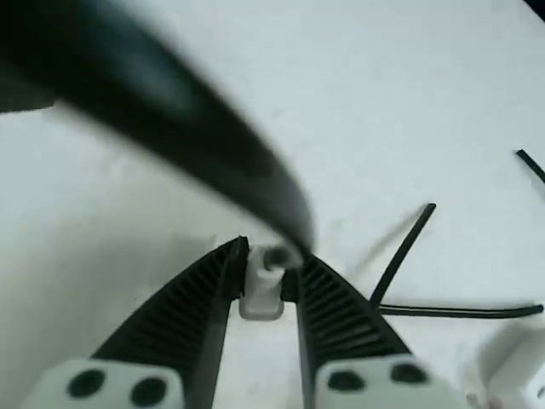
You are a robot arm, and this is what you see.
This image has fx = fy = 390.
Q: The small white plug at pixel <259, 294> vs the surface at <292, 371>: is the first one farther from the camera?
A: no
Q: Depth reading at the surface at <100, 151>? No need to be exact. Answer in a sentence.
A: Its depth is about 195 millimetres.
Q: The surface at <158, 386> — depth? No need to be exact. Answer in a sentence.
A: That's 72 millimetres.
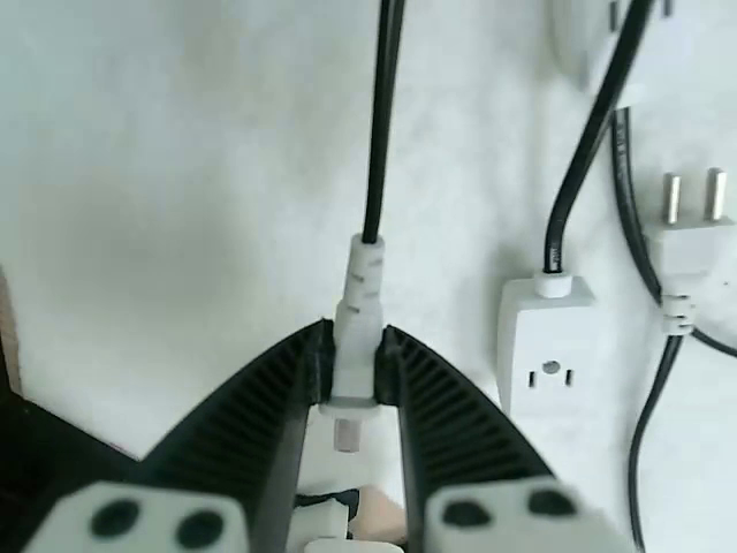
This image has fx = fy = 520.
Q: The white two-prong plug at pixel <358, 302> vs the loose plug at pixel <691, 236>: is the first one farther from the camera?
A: no
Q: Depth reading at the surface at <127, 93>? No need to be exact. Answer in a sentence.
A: Its depth is about 158 millimetres.
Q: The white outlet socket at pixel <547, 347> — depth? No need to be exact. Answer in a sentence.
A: That's 170 millimetres.
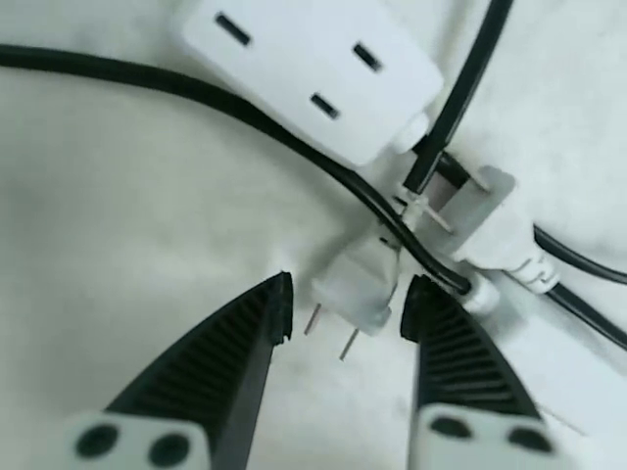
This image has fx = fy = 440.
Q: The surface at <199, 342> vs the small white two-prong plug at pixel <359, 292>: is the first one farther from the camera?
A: no
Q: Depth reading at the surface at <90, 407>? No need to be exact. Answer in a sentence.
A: Its depth is about 167 millimetres.
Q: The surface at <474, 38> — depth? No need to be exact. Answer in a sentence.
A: That's 101 millimetres.
